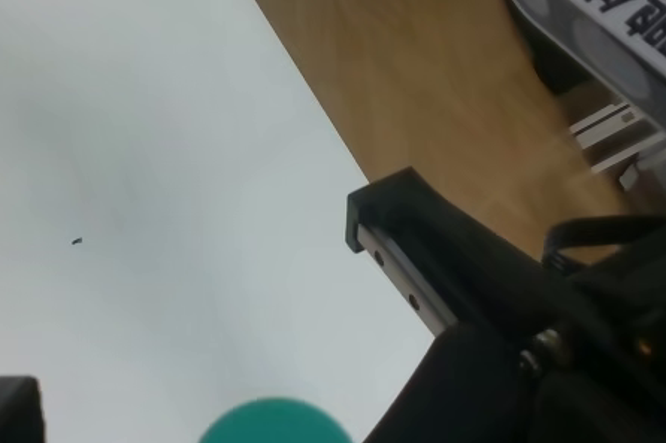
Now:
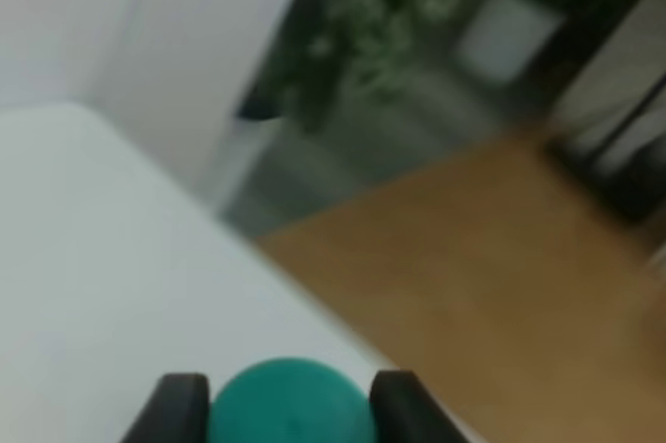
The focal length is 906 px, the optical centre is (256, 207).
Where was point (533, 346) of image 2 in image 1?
[442, 183]
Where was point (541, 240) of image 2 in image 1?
[477, 83]
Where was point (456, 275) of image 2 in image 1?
[391, 94]
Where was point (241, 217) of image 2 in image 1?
out of view
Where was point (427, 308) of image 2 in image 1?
[357, 118]
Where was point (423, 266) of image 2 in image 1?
[363, 75]
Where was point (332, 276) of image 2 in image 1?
hidden
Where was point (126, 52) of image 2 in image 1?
out of view
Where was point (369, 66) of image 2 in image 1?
out of view
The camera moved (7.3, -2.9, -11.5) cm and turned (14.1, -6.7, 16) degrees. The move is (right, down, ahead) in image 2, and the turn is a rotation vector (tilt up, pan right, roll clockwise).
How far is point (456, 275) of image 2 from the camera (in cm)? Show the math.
In image 1: (391, 94)
Lens distortion: small
With the camera's turn undone = (391, 94) rotated by (-14.1, 6.7, -16) degrees = (494, 267)
Disparity in x = 494 - 456 = 38 px
Pixels from centre = 494 - 256 = 238 px
Depth = (focal length * move right - pixels from centre * move ahead) / disparity = (906 * 7.3 - 238 * (-11.5)) / 38 = (6613.8 - (-2737)) / 38 = 9350.8 / 38 = 246.1 cm
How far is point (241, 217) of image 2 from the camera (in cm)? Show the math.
In image 1: out of view, so can't triangulate
Depth by eye ~ 215.9 cm
